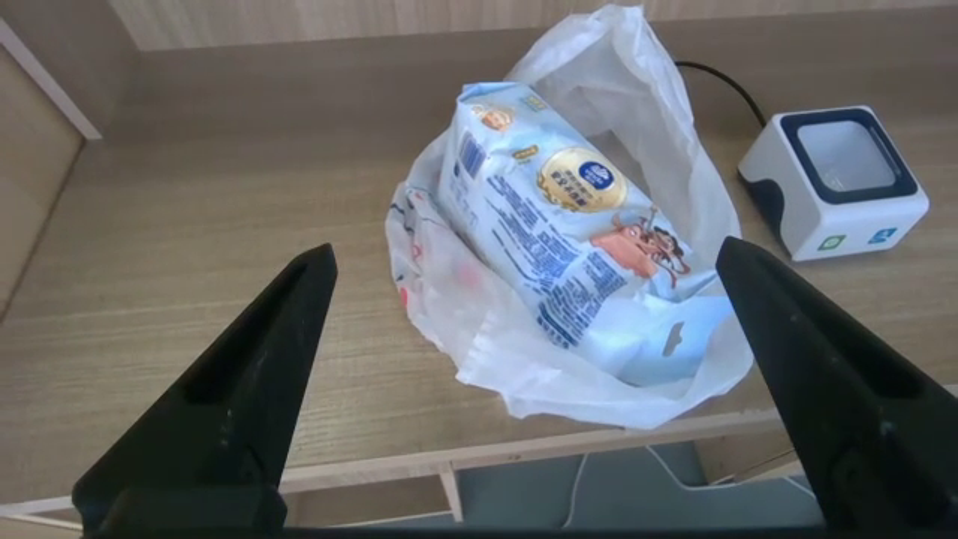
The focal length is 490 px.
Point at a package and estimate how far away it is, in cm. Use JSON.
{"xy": [560, 291], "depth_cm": 29.2}
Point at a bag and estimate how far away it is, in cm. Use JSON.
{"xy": [600, 72], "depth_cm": 42.0}
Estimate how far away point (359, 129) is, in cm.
46.2
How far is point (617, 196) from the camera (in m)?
0.294
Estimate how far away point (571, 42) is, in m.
0.393
